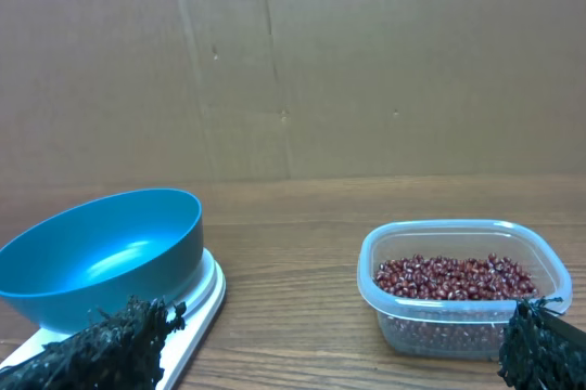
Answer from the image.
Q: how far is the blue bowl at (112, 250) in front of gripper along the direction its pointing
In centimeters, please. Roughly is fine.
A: 25 cm forward.
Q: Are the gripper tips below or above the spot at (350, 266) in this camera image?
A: The gripper tips appear below the spot at (350, 266) in the camera image.
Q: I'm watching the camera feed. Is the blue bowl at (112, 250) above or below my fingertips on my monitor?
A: The blue bowl at (112, 250) appears above the fingertips in the image.
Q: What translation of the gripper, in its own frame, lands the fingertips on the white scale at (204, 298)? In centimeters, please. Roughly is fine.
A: The TCP reaches the white scale at (204, 298) after a tool-frame translation of 13 cm to the left, 16 cm down and 19 cm forward.
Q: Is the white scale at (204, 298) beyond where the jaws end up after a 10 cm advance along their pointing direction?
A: Yes.
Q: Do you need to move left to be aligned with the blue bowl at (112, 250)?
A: Yes.
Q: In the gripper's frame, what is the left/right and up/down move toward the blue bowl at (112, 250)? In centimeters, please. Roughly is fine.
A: In gripper coordinates, pointing the fingers straight at the blue bowl at (112, 250) calls for a shift of 25 cm to the left and 14 cm down.
